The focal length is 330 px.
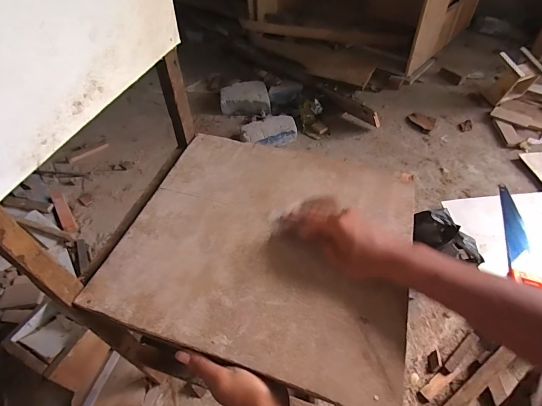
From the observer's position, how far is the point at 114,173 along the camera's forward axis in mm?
1166

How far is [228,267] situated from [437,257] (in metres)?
0.247

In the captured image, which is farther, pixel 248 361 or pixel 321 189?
pixel 321 189

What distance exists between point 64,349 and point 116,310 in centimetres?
40.6

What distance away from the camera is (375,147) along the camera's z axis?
120.5 cm

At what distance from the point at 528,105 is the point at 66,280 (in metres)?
1.624

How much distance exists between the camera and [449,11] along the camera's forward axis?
4.836 ft

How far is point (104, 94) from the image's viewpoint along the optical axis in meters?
0.359

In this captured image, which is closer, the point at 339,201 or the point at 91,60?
the point at 91,60

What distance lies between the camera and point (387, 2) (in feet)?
5.864

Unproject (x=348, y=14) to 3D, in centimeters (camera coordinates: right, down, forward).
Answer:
(49.0, -119.6, 208.5)

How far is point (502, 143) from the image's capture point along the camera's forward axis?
3.873ft

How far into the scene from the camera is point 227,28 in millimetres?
1762

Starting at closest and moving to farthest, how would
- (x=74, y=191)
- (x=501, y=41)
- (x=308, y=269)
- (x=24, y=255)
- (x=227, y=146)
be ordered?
(x=24, y=255) → (x=308, y=269) → (x=227, y=146) → (x=74, y=191) → (x=501, y=41)

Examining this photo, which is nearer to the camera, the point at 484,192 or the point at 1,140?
the point at 1,140

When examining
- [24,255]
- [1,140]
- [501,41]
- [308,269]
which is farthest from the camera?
[501,41]

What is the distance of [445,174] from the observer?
1.105 metres

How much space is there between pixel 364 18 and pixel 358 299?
2.035 meters

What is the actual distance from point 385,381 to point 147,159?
1.084 meters

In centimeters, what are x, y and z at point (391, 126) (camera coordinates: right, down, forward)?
(46.7, -29.7, 127.4)

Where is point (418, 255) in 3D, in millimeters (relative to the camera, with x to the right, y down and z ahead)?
(164, 59, 367)

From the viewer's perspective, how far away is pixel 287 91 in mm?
1370

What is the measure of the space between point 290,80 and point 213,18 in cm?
76.2
